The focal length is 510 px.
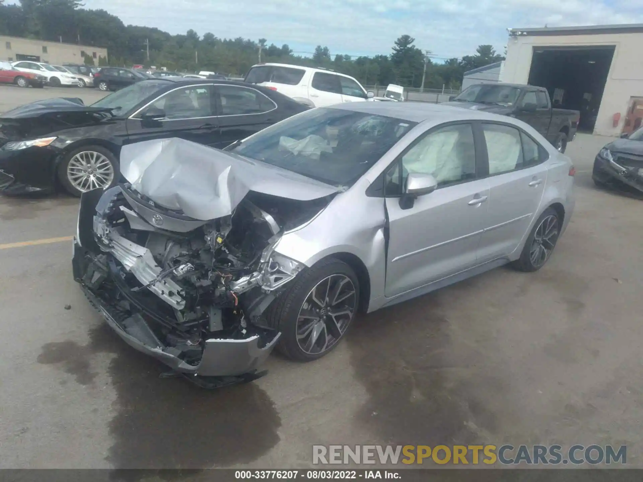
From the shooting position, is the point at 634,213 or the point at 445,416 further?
the point at 634,213

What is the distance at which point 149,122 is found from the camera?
22.6ft

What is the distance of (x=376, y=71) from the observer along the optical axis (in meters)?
55.8

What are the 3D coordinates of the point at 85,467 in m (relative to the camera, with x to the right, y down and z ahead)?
(-1.17, 1.12, 2.54)

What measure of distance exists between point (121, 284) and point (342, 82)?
11.2 m

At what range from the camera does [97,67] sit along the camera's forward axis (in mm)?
41094

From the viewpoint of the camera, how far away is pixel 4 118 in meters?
6.36

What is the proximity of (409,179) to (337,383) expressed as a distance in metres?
1.47

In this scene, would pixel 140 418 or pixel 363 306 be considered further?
pixel 363 306

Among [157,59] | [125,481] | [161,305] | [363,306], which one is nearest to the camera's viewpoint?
[125,481]

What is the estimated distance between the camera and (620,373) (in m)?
3.80

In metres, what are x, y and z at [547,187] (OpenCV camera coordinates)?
(2.26, -0.53, 5.12)

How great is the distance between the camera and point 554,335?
4281mm

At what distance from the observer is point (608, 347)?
13.6 feet

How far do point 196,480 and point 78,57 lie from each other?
7820 cm

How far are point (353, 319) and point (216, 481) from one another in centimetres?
163

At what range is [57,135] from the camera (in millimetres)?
6363

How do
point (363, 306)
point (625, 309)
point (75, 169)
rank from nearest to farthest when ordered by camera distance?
1. point (363, 306)
2. point (625, 309)
3. point (75, 169)

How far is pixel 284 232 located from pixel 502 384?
1862mm

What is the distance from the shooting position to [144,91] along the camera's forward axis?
283 inches

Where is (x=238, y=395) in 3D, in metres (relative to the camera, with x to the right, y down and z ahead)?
(-0.51, 0.96, 3.17)

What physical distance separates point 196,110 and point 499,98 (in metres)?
8.37

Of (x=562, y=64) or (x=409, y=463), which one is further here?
(x=562, y=64)
